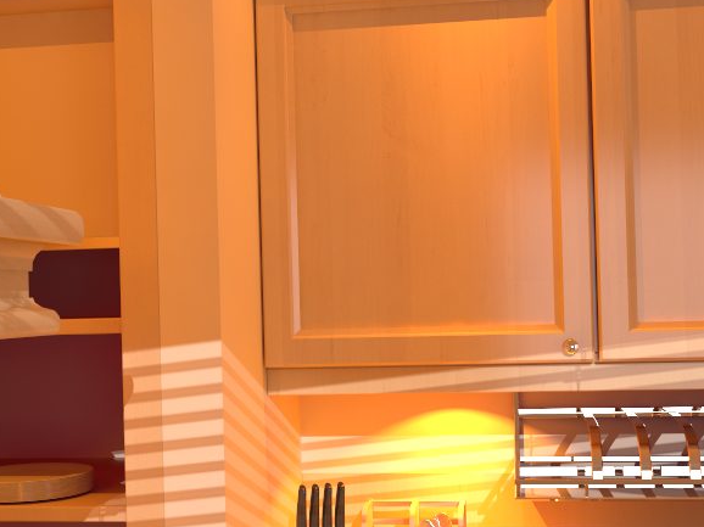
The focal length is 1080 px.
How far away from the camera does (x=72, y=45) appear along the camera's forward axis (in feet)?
6.01

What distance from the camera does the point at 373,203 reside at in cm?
196

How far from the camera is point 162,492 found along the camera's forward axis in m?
1.71

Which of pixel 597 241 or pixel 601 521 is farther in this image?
pixel 601 521

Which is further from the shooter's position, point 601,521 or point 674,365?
point 601,521

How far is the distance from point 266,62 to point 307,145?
169 millimetres

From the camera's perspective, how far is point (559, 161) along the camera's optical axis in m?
1.90

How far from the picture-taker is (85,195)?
182 cm

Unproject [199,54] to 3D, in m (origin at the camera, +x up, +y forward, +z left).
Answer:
(0.33, 1.73, 0.24)

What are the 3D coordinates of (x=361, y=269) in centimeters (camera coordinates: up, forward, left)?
(-1, 196, -2)

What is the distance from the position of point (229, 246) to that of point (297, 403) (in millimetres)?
595

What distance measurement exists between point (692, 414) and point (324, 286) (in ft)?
2.63

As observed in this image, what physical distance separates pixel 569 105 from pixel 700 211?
11.5 inches

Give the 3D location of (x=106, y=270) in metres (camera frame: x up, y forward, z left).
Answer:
(-0.02, 2.37, 0.54)

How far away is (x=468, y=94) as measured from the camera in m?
1.94

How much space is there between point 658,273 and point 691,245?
7 cm

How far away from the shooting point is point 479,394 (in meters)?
2.24

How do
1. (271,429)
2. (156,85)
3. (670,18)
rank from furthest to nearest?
(271,429) → (670,18) → (156,85)

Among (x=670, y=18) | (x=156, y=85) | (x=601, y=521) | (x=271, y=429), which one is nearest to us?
(x=156, y=85)

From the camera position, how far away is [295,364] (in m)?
1.96

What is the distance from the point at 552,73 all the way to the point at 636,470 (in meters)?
0.83

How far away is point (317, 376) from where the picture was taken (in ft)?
6.52
